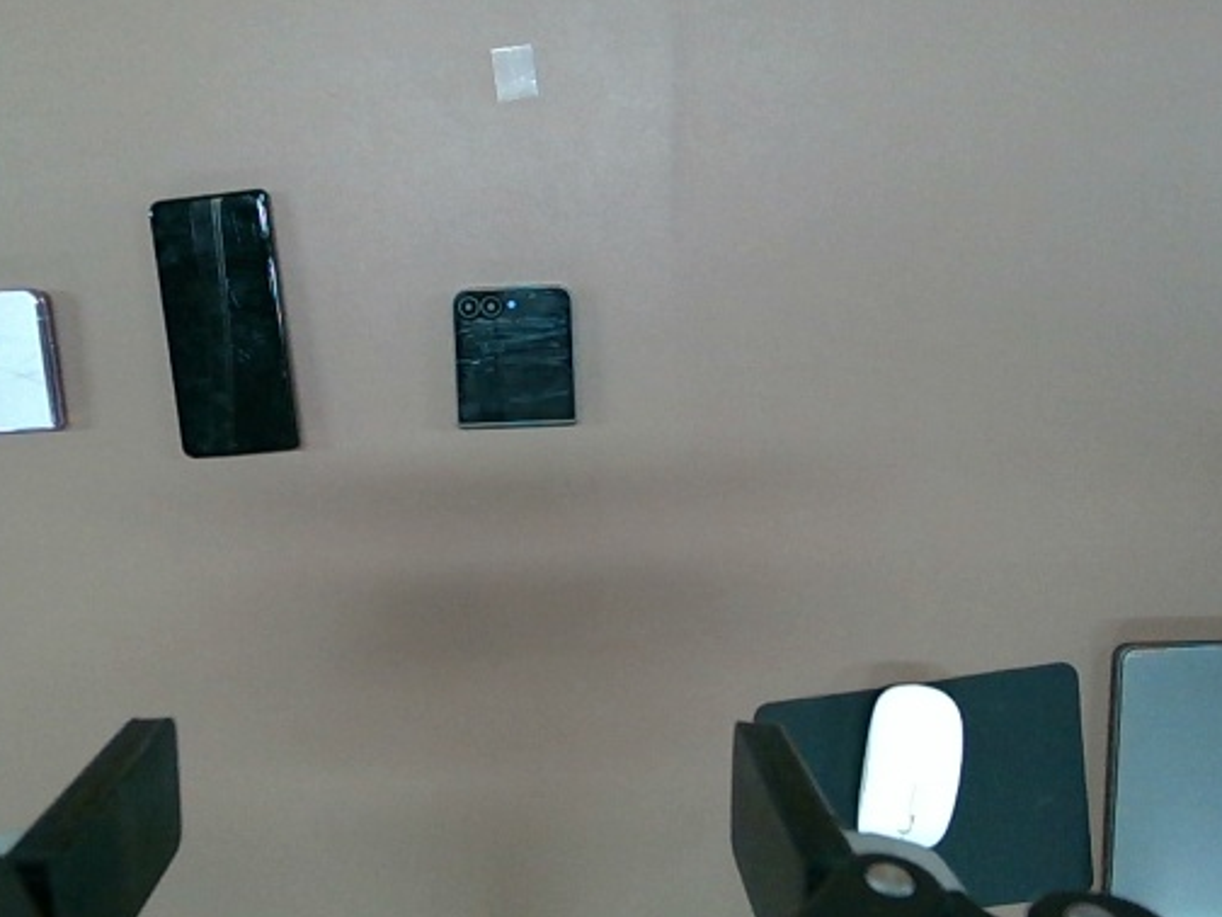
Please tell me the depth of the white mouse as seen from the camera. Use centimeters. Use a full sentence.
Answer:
The distance between the camera and the white mouse comes out to 58 centimetres.
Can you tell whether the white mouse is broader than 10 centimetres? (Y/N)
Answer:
N
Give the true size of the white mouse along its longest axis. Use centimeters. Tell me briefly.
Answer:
The estimated length of the white mouse is 10 centimetres.
